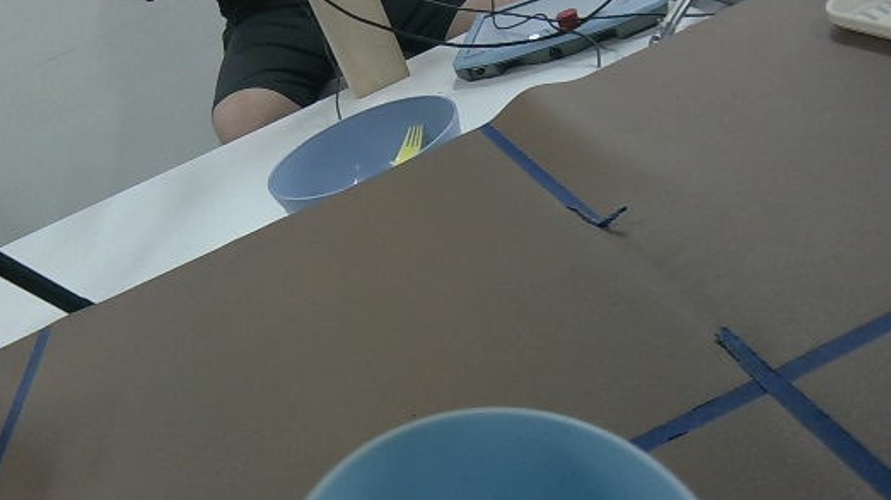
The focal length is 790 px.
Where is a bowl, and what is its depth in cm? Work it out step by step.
Pixel: (359, 145)
Edge pixels: (270, 188), (453, 104)
Size in the image = √((453 - 270)² + (188 - 104)²) = 201 px
Real size ≈ 19.3 cm
Depth = focal length × real size / size in the image = 790 × 19.3 / 201 = 75.9 cm
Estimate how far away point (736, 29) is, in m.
0.63
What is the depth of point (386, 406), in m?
0.40
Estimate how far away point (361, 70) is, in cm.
119.7
